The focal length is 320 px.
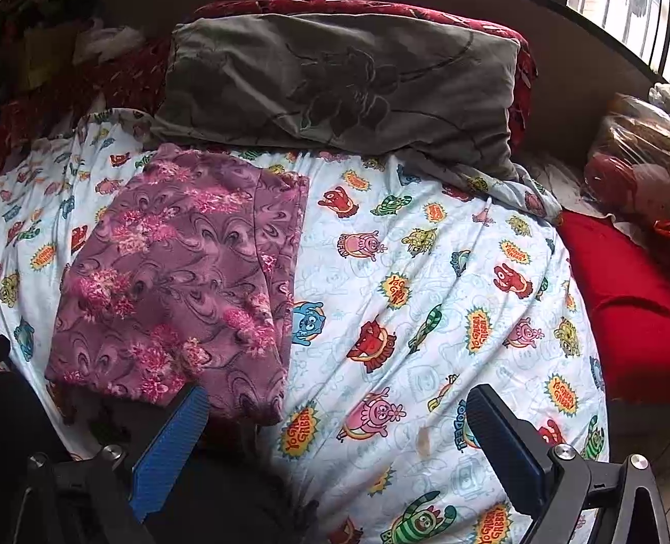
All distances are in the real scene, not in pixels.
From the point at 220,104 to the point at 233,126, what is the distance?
46mm

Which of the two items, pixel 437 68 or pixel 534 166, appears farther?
pixel 534 166

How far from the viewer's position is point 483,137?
436 millimetres

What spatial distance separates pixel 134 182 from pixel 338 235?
253 mm

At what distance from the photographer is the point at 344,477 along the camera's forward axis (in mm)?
185

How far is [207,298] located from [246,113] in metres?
0.347

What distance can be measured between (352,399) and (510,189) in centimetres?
41.4

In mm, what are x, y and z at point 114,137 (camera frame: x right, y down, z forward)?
(-420, -269, 455)

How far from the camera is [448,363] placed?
24.2cm

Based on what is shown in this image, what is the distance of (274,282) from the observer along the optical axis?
264 mm

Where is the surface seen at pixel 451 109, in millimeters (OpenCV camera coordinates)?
(181, -257, 425)

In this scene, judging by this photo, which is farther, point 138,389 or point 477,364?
point 477,364

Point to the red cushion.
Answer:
(636, 313)

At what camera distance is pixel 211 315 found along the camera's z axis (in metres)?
0.220

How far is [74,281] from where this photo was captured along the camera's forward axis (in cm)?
20.5

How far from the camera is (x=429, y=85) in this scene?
1.341 feet

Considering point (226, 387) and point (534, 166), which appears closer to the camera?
point (226, 387)

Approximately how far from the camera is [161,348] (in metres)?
0.200

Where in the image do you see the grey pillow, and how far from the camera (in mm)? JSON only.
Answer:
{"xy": [344, 82], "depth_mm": 424}
